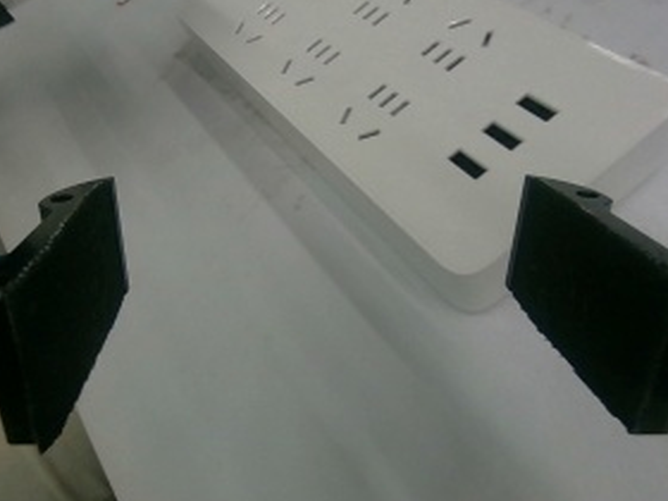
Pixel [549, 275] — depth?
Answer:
100 millimetres
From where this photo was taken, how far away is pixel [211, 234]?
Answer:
220 millimetres
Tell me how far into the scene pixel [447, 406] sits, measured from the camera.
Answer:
163 millimetres
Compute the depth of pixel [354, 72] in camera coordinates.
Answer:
197 millimetres
